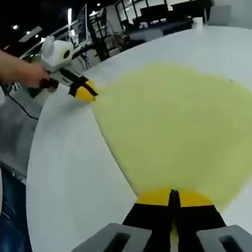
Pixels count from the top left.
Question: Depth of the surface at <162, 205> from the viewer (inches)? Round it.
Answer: 3 inches.

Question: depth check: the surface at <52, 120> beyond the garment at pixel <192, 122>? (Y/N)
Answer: Y.

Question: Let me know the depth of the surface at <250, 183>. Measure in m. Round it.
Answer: 0.09 metres.

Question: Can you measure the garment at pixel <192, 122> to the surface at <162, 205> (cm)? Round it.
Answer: 12 centimetres.

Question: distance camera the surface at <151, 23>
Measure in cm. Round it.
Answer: 229 centimetres.

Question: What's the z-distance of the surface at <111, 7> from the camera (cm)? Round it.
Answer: 468 centimetres.

